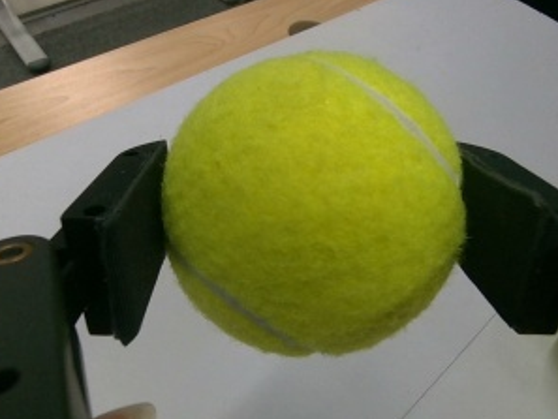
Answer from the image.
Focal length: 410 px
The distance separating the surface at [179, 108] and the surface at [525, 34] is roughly 16.0 inches.
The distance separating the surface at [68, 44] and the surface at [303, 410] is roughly 66.3 inches.
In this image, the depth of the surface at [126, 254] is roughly 3.2 inches.
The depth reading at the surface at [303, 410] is 8.6 inches.
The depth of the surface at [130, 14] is 65.8 inches.
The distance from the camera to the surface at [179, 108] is 13.5 inches.
